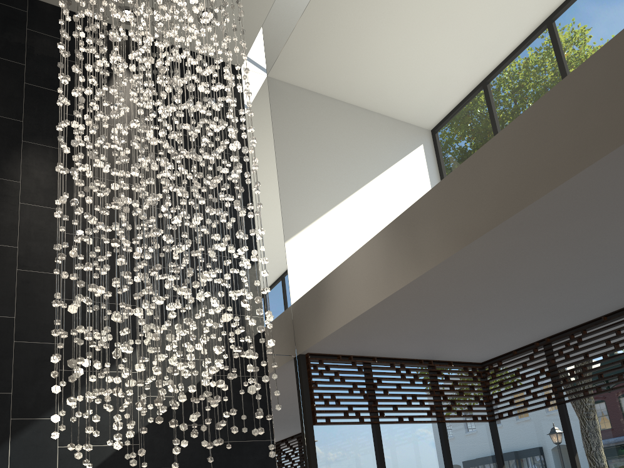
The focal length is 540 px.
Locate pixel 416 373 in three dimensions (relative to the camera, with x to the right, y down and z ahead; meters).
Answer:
(1.09, 1.41, 5.41)

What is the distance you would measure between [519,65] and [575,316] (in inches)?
117

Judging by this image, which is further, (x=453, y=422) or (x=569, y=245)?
(x=453, y=422)

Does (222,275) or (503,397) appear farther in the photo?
(503,397)

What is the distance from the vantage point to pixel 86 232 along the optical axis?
3.08m

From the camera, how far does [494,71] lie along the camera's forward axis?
6.64m

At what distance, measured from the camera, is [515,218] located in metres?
3.00

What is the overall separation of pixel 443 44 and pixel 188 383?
173 inches

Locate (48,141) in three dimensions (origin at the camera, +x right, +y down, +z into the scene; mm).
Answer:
(-2132, -722, 4674)

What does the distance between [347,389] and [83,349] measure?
2.27 metres

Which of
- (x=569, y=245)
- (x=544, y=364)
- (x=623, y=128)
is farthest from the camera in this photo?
(x=544, y=364)

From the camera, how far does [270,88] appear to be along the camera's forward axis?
6278 millimetres

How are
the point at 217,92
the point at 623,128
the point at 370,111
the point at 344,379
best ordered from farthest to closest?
the point at 370,111 → the point at 217,92 → the point at 344,379 → the point at 623,128

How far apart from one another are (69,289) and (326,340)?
205cm

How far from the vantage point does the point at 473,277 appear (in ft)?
12.0

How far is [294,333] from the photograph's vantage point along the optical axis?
5.04m

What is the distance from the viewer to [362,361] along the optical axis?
5011 mm

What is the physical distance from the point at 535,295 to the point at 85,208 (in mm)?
3602

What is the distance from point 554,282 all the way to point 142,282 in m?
3.17

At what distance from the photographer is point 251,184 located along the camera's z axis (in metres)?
5.52

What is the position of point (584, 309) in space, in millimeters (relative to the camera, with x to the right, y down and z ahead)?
(2294, 627, 4526)

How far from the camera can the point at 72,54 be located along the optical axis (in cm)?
521

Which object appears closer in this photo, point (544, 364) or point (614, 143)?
point (614, 143)
